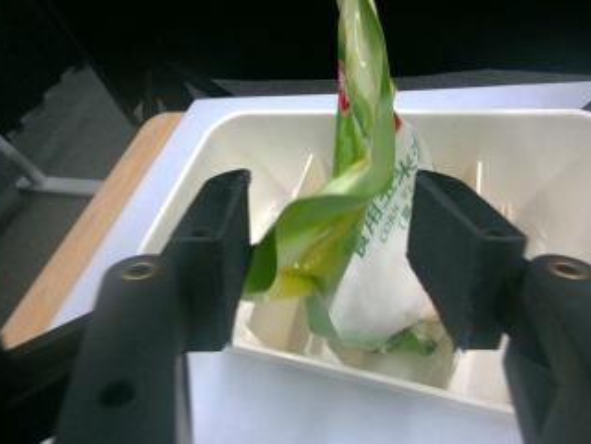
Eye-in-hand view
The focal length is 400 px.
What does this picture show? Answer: Two dark gripper fingers are on either side of a green and white plastic package with printed text, above a white divided tray on a table.
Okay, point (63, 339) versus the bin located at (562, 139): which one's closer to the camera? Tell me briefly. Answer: Closer: point (63, 339)
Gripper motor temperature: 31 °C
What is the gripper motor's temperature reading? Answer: 31 °C
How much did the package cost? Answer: I can't tell its price from the photo.
